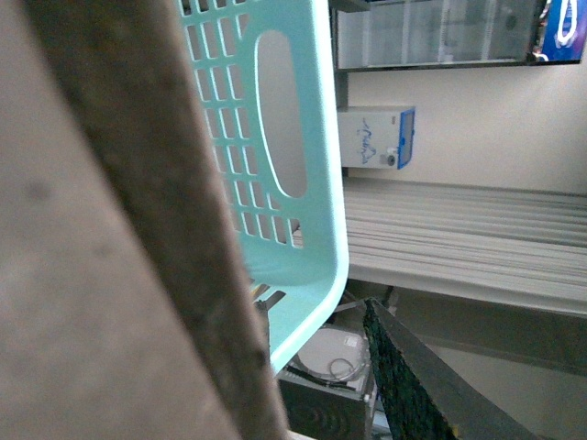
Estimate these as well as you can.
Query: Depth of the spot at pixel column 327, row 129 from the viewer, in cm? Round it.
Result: Approx. 22 centimetres.
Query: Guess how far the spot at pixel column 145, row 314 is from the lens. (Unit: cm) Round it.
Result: Approx. 6 centimetres.
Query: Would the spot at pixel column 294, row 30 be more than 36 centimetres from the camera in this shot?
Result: No.
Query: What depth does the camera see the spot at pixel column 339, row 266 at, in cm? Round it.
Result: Approx. 26 centimetres.
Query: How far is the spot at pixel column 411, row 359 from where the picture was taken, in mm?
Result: Approx. 74 millimetres.
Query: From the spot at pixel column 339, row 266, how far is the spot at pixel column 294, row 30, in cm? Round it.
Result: Approx. 15 centimetres.
